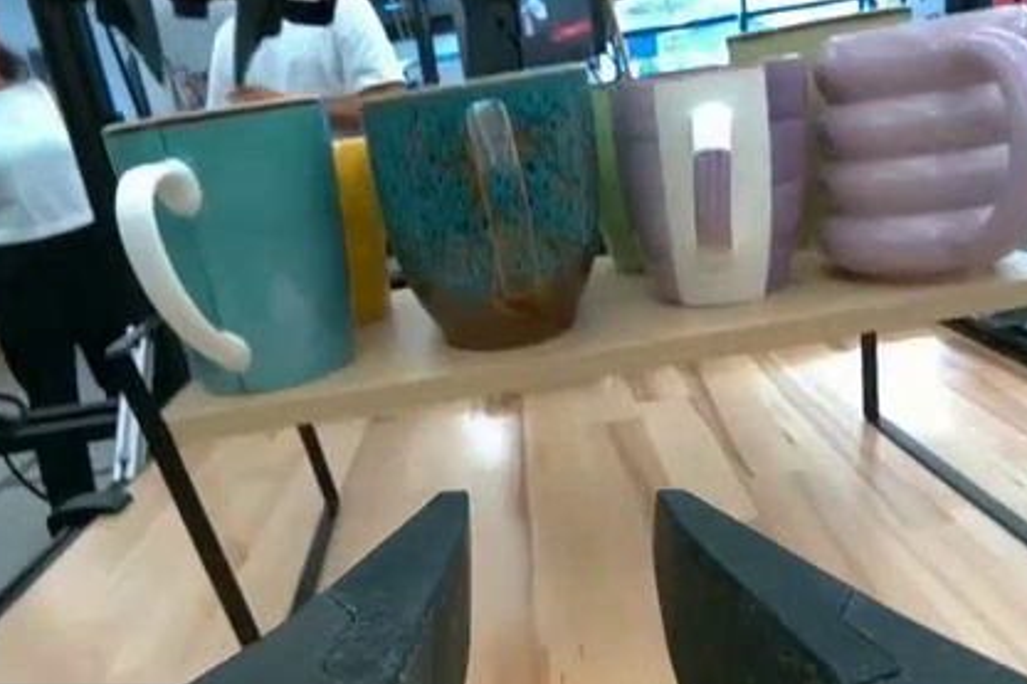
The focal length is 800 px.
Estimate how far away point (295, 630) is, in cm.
6.7
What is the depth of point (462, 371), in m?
0.341
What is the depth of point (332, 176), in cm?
36.1
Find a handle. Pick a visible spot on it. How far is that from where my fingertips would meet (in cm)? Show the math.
Where the fingertips would meet: pixel (580, 518), depth: about 10.9 cm
Handle: pixel (991, 45), depth: about 30.0 cm
Forward = object depth - fingertip depth = 30.0 - 10.9 = 19.1 cm
Right of the fingertips: about 17.4 cm
Down from the fingertips: about -14.6 cm
Total distance = sqrt(forward^2 + right^2 + down^2) = sqrt(19.1^2 + 17.4^2 + (-14.6)^2) = 29.7 cm
